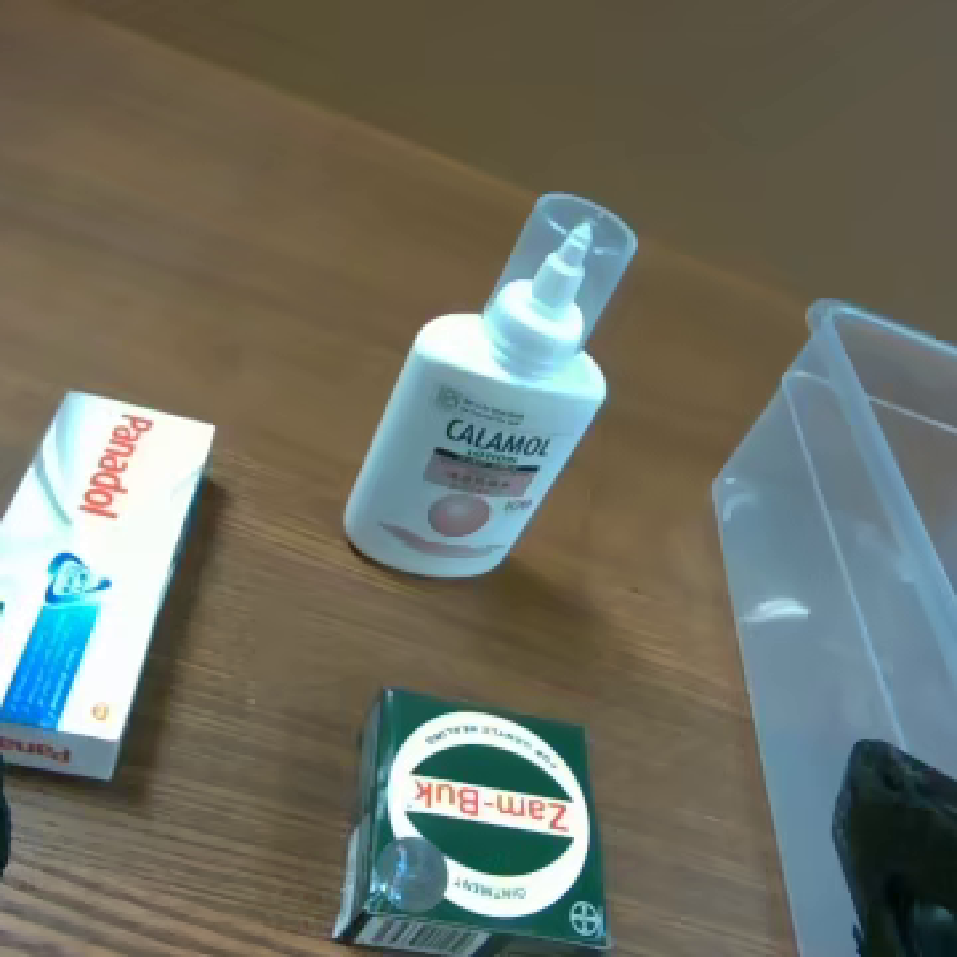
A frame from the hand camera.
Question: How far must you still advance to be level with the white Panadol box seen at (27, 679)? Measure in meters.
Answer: 0.099 meters.

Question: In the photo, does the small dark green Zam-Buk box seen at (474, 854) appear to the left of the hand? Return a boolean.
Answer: False

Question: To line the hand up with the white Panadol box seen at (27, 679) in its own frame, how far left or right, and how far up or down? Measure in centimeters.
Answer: Left by 9.9 centimeters, then down by 6.6 centimeters.

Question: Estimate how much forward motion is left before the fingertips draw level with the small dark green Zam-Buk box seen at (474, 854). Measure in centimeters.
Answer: 8.3 centimeters.

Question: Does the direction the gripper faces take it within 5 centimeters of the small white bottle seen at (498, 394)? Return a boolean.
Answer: True

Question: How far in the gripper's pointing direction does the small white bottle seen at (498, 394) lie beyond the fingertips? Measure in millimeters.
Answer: 166 millimeters.

